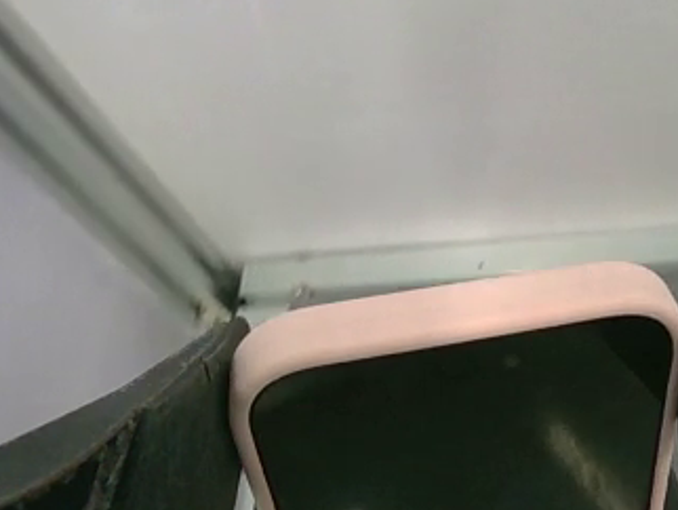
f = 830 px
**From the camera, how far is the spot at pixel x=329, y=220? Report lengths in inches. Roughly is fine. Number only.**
18

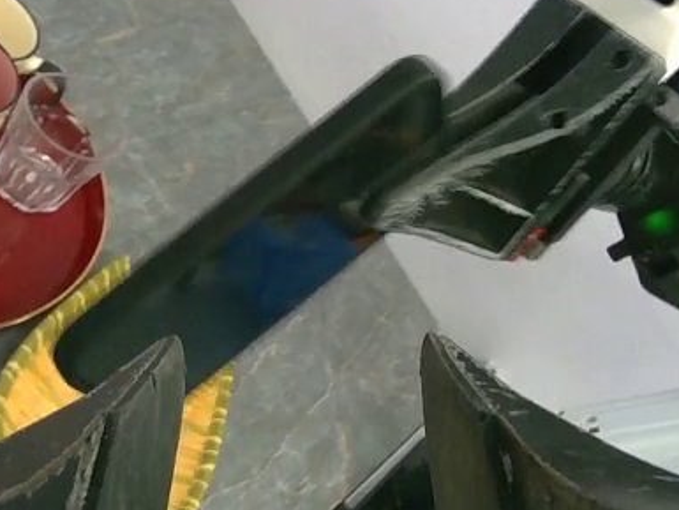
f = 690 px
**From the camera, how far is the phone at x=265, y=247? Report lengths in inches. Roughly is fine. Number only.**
9

